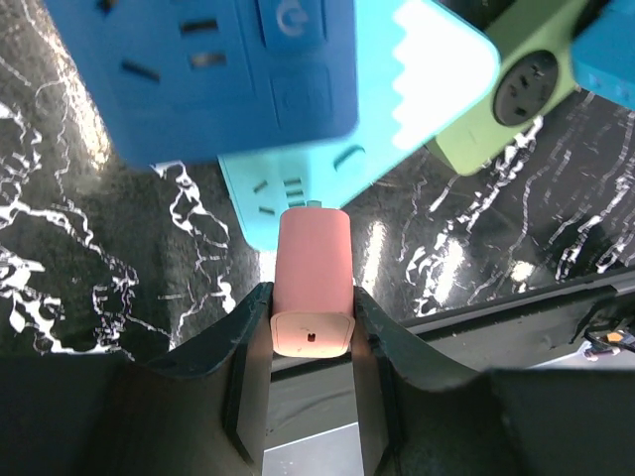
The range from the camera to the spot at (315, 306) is 12 cm.
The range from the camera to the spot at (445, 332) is 38 cm.
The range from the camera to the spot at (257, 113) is 9 cm.
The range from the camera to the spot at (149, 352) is 26 cm.
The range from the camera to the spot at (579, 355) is 53 cm.
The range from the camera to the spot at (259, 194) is 17 cm.
